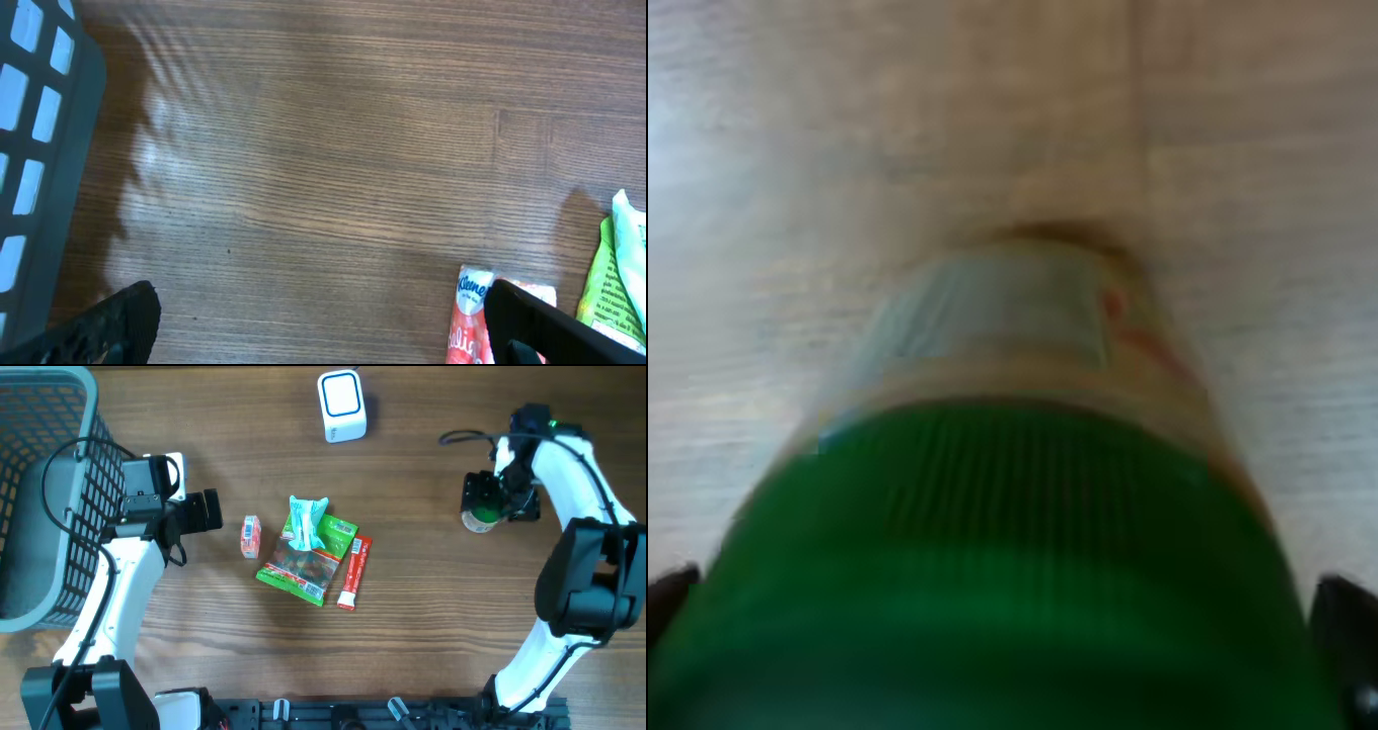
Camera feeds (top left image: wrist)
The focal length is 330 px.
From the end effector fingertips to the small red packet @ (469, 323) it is 12.0 centimeters.
